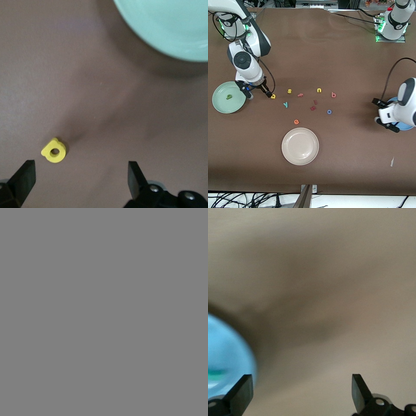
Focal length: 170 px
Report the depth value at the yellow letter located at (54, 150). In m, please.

about 0.199 meters

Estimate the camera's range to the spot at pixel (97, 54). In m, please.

about 0.187 meters

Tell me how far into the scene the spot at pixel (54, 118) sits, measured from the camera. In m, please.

about 0.194 meters

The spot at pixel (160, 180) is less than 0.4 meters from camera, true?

yes

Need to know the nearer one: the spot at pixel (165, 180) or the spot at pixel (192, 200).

the spot at pixel (192, 200)

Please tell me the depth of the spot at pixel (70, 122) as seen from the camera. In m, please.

about 0.196 meters

